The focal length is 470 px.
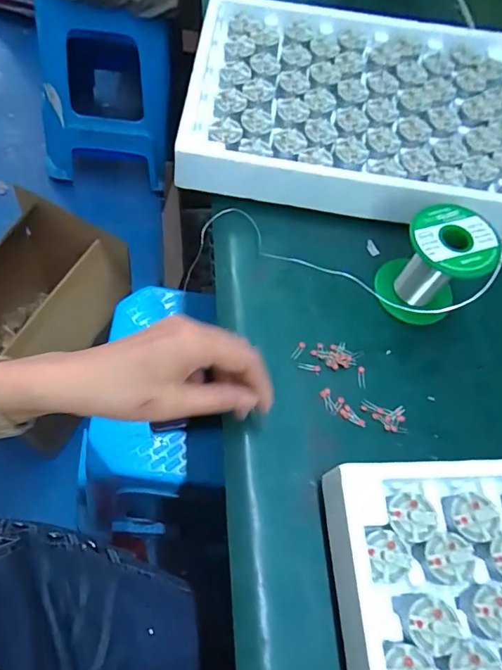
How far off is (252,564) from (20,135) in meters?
1.579

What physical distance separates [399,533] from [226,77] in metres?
0.445

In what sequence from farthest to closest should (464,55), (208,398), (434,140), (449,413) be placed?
(464,55)
(434,140)
(449,413)
(208,398)

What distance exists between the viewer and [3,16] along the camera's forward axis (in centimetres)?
167.9

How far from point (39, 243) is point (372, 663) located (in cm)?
98.5

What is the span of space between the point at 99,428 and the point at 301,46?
490 mm

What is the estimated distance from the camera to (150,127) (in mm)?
1246

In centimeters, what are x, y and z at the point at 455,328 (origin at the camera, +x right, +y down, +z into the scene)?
(17.5, -0.2, 43.3)

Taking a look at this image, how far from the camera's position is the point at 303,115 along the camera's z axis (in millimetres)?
478

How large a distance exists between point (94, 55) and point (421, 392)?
5.258 feet

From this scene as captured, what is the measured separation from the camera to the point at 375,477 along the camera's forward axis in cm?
30.8

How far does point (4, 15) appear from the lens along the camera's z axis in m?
1.679

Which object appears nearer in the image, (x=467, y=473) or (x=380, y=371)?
(x=467, y=473)

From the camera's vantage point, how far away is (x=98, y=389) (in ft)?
0.901

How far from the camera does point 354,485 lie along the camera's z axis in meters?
0.304

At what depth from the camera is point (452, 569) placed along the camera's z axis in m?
0.293

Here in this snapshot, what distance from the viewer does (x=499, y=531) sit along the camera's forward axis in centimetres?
31.4

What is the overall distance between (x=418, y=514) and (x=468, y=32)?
0.525 meters

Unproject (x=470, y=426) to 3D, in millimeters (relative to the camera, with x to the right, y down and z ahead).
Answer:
(171, 76, 386)

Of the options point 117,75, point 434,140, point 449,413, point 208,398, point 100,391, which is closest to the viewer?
point 100,391

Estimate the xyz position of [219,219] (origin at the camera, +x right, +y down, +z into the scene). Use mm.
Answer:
(-33, -107, 456)

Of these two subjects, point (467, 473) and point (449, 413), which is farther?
point (449, 413)

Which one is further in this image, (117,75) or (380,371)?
(117,75)
